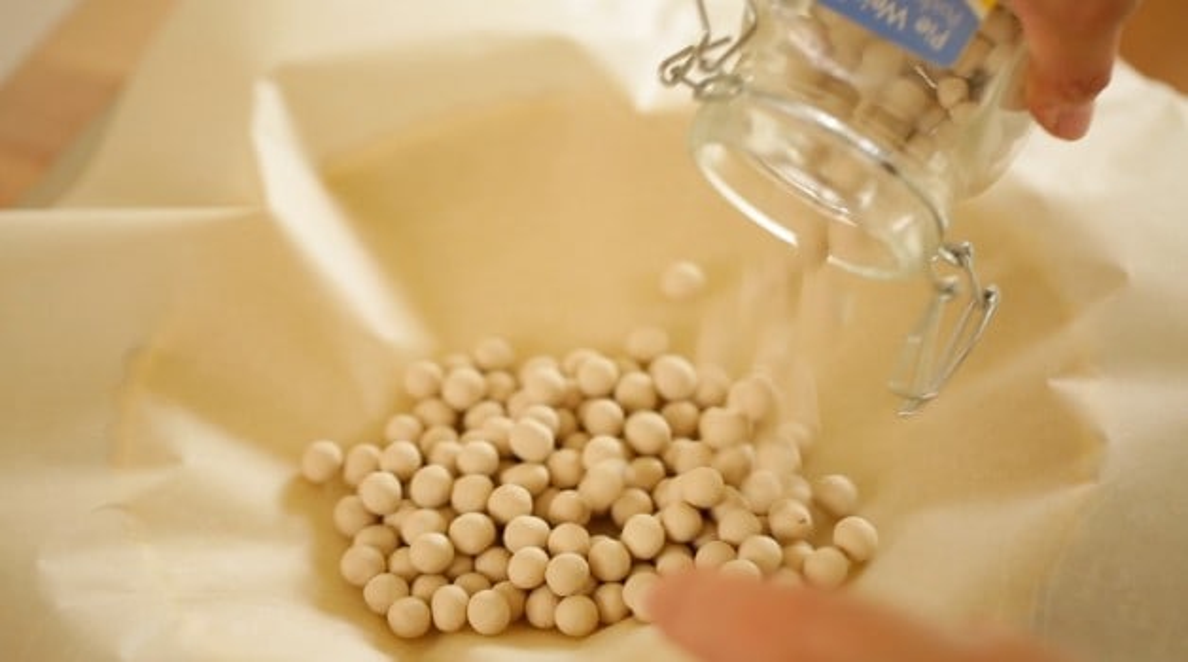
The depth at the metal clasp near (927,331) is 37 cm.
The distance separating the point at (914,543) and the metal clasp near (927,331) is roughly 5 cm.
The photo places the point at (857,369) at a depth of 43 cm.
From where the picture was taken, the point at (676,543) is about 41 cm away.
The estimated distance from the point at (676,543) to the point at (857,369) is 6 cm.
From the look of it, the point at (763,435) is 43 cm from the camera.
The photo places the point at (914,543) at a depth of 38 cm.
